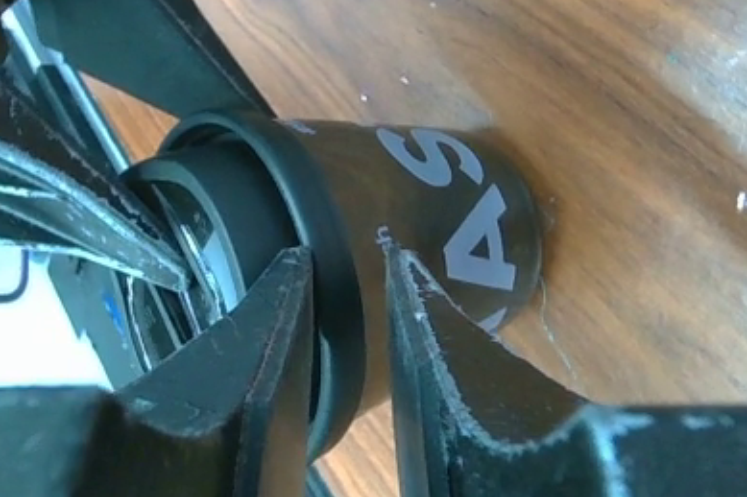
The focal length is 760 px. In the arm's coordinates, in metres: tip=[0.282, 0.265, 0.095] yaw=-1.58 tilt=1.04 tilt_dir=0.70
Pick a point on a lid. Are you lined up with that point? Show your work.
Lid: at (315, 202)
Spot straight below the gripper: (361, 259)
Gap right in the image ≈ -0.009 m
Gap up in the image ≈ 0.011 m
Image right, in the arm's axes = (cos(yaw), sin(yaw)) = (cos(-1.58), sin(-1.58)) = (-0.009, -1.000)
Image up, in the arm's axes = (-sin(yaw), cos(yaw)) = (1.000, -0.009)
Move = gap right × image right + gap up × image up = -0.009 × (-0.009, -1.000) + 0.011 × (1.000, -0.009) = (0.011, 0.009) m
New position = tip + move = (0.282, 0.265) + (0.011, 0.009) = (0.293, 0.274) m
Length of the move = √(0.011² + 0.009²) = 0.014 m
Lined up (within 0.02 m)? 0.014 < 0.02, so yes
